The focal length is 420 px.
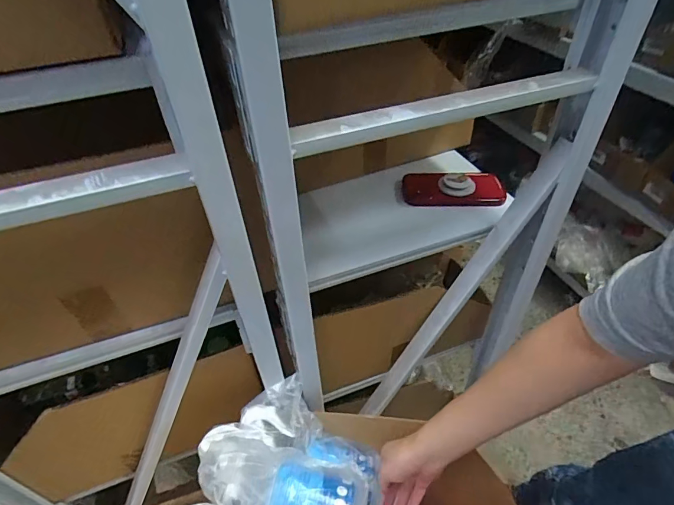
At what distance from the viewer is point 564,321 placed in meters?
0.375

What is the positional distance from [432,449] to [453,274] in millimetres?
480

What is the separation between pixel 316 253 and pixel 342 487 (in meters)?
0.289

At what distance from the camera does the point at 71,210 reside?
0.318m

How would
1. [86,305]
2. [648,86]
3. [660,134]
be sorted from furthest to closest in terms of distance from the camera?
[660,134]
[648,86]
[86,305]

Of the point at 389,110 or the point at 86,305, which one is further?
the point at 86,305

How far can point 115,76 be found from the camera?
31.1cm

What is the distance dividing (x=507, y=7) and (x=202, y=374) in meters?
0.593

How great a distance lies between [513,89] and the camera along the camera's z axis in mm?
421

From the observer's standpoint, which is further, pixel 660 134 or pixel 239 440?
pixel 660 134

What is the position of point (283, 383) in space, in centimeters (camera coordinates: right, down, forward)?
(-7.0, 17.2, 55.1)

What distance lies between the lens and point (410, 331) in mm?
702

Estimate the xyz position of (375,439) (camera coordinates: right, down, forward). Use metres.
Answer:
(0.054, 0.260, 0.583)

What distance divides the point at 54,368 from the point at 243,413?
231 mm

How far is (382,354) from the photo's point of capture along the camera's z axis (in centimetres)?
73.0

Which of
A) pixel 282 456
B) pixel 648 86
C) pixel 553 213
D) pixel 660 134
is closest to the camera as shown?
pixel 282 456

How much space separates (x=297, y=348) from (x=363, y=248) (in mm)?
171

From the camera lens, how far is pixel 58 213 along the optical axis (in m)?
0.316

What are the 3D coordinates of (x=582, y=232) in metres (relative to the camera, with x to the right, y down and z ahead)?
(0.800, -0.066, 1.369)

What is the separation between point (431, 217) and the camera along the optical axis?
0.646m

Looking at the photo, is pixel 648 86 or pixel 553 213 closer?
pixel 553 213

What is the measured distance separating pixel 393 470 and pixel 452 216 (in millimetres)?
362

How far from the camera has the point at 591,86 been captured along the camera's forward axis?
44.8 cm
